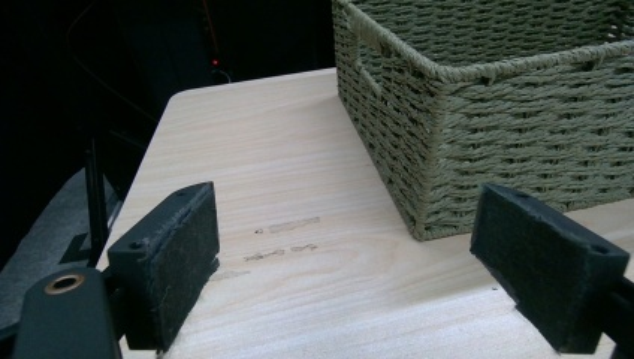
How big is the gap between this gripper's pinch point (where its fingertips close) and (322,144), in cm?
23.2

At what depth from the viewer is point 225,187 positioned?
30.1cm

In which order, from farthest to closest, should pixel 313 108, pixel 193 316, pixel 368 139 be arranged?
pixel 313 108 → pixel 368 139 → pixel 193 316

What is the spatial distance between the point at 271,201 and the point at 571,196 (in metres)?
0.226

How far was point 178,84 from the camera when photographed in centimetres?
116.6

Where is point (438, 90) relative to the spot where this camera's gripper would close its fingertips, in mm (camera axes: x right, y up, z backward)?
(53, 53, -53)

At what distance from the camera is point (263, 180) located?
0.995 ft

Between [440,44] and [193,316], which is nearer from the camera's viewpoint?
[193,316]

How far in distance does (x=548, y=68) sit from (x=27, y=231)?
1.279m

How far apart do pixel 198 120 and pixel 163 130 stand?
43 millimetres

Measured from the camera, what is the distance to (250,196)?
0.288m

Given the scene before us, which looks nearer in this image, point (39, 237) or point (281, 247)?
point (281, 247)

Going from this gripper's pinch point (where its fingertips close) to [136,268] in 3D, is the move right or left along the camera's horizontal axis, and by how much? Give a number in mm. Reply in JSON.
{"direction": "left", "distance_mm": 46}

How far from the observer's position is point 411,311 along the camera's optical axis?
192mm

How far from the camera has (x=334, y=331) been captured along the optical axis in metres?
0.187

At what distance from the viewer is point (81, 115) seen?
941mm

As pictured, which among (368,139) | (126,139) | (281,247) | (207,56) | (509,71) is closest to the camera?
(509,71)

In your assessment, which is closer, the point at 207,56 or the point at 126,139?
the point at 126,139

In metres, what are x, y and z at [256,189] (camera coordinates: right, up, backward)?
(-0.055, -0.009, -0.294)

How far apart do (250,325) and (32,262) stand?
3.719ft

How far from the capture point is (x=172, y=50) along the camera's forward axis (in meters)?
1.104

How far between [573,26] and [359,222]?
0.423 meters

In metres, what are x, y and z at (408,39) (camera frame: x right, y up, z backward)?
(0.113, 0.173, -0.399)

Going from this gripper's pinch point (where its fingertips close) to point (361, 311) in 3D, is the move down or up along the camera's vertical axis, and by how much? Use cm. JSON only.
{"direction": "down", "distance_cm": 7.2}

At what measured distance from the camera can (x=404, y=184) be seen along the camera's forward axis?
0.234 m

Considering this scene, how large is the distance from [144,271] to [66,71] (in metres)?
1.063

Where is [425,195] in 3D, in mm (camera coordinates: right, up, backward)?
(68, -10, -205)
